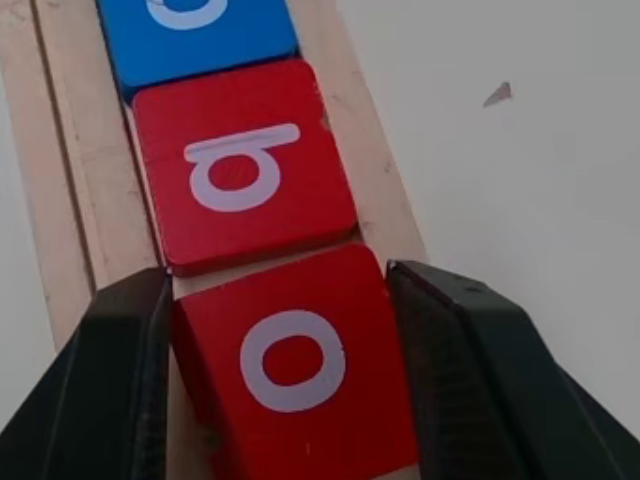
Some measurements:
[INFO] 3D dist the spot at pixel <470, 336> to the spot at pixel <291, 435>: 0.038 meters.
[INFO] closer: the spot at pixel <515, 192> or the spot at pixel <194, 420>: The spot at pixel <194, 420>.
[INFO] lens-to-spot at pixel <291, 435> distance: 0.105 meters.
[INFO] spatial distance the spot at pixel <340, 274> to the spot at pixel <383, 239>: 0.017 meters.
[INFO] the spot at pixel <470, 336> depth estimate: 0.077 meters.
